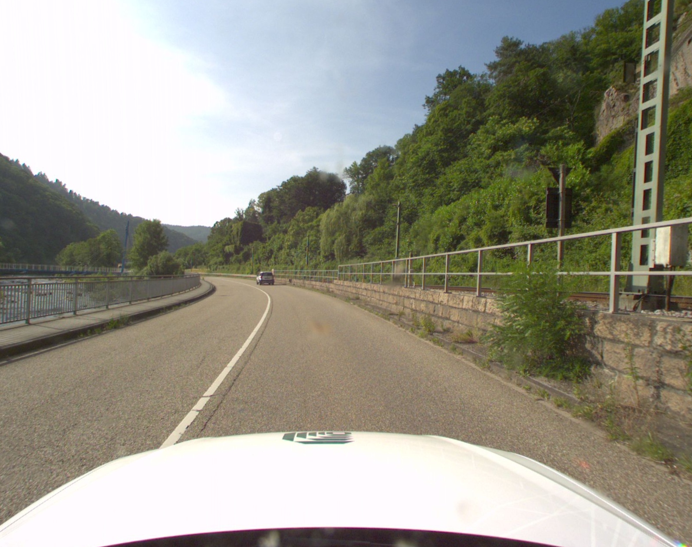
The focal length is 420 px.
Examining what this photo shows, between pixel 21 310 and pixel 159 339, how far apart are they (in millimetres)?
3967

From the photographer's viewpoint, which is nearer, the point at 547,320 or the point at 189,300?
the point at 547,320

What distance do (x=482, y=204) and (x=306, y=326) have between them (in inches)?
939

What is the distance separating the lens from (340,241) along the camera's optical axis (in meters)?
62.5

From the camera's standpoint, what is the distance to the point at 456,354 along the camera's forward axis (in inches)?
310

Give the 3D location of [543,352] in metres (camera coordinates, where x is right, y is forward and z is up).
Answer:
(2.88, 6.50, -1.14)

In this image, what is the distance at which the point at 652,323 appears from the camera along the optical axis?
187 inches

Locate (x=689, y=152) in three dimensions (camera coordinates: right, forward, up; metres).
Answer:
(18.36, 24.33, 6.44)

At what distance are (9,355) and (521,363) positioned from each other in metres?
8.79

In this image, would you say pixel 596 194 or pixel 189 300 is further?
pixel 596 194

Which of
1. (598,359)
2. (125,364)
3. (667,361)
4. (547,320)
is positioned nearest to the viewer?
(667,361)

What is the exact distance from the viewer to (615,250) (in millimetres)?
5617

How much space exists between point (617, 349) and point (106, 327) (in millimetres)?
11438

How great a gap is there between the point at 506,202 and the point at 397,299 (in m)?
17.1

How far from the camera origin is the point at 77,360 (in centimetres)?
678

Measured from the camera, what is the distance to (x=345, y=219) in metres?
62.7

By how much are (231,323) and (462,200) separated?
31.0 meters

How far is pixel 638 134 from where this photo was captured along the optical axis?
6747 mm

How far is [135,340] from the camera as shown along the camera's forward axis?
928 cm

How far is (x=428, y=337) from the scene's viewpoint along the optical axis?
9.81 m

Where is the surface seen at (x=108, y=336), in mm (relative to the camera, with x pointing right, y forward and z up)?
(-5887, 9920, -1520)

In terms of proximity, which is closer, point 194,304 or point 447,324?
point 447,324

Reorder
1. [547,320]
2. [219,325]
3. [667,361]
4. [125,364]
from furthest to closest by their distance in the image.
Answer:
[219,325]
[125,364]
[547,320]
[667,361]
